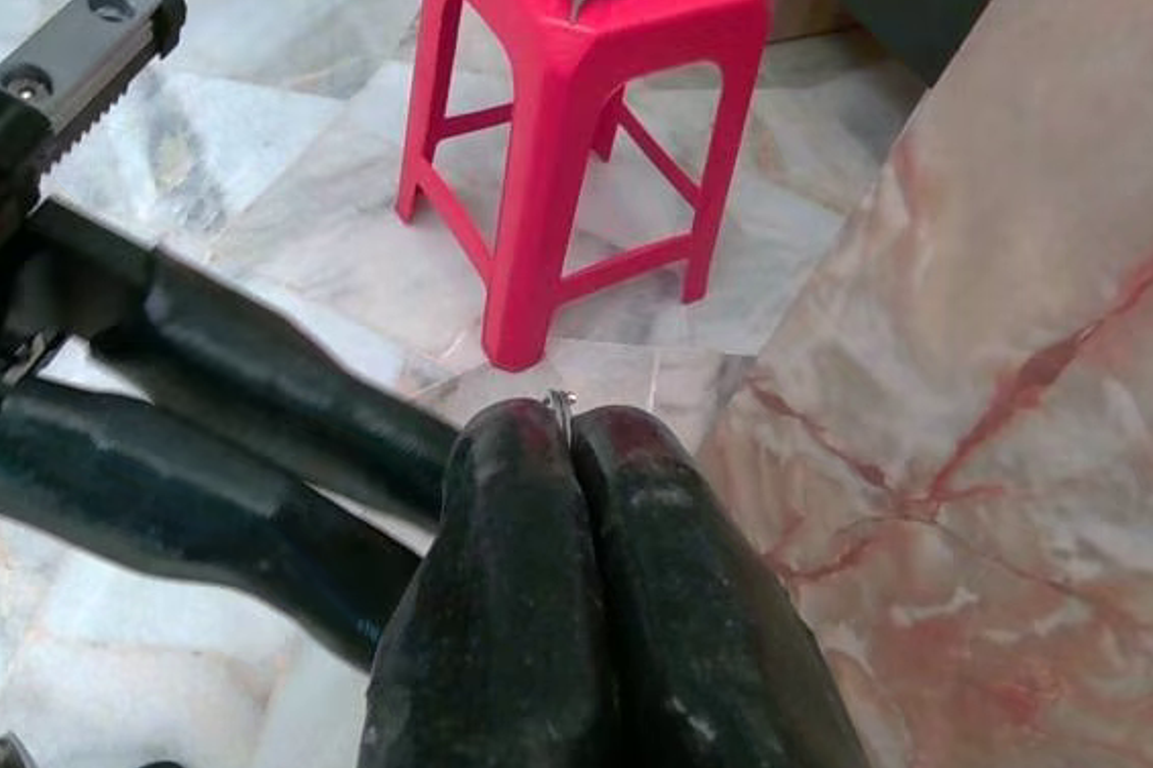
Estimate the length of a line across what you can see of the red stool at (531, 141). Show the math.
Actual size ≈ 39.2 cm
Edge pixels: (409, 126), (732, 167)
Apparent size = √((732 − 409)² + (167 − 126)²) = 326 px
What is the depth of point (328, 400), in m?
0.124
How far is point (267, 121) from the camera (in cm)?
120.7
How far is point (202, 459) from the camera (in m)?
0.108
